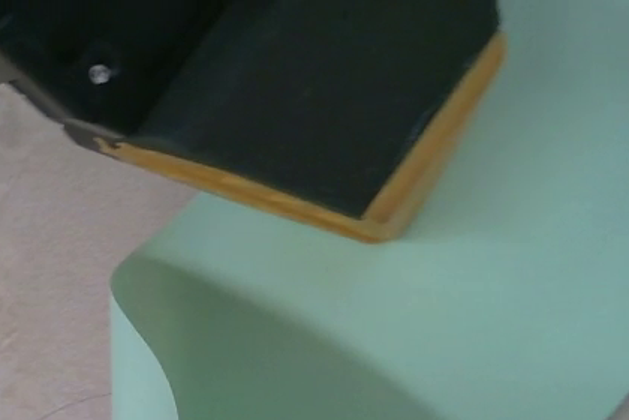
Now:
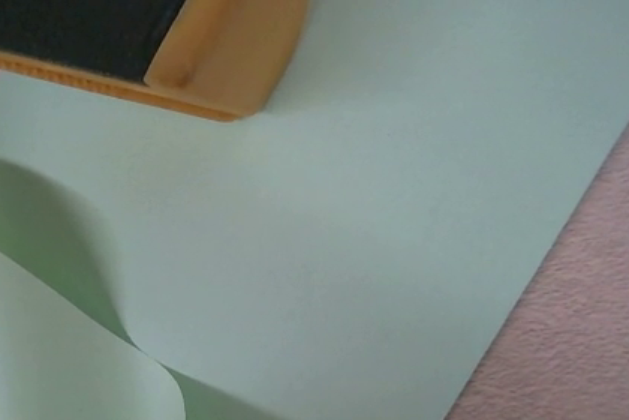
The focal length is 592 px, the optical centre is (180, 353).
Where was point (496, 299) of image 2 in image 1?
[616, 388]
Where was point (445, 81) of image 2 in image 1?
[585, 224]
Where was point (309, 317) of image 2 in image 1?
[459, 383]
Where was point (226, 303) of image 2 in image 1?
[391, 364]
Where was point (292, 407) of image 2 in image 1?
out of view
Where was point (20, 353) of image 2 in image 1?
[207, 380]
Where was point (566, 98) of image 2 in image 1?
out of view
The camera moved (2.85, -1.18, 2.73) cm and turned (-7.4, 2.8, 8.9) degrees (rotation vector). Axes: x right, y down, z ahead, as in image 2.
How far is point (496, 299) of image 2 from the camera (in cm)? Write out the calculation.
Match in image 1: (616, 388)
Lens distortion: small
Without the rotation = (616, 388) rotated by (7.4, -2.8, -8.9) degrees = (570, 248)
Disparity in x = 570 - 496 = 74 px
Pixels from centre = 570 - 180 = 390 px
Depth = (focal length * move right - pixels from centre * move ahead) / disparity = (592 * 2.85 - 390 * 2.73) / 74 = (1687.2 - 1064.7) / 74 = 622.5 / 74 = 8.4 cm
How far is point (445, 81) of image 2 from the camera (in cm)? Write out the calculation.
Match in image 1: (585, 224)
Lens distortion: small
Without the rotation = (585, 224) rotated by (7.4, -2.8, -8.9) degrees = (530, 86)
Disparity in x = 530 - 445 = 85 px
Pixels from centre = 530 - 180 = 350 px
Depth = (focal length * move right - pixels from centre * move ahead) / disparity = (592 * 2.85 - 350 * 2.73) / 85 = (1687.2 - 955.5) / 85 = 731.7 / 85 = 8.6 cm
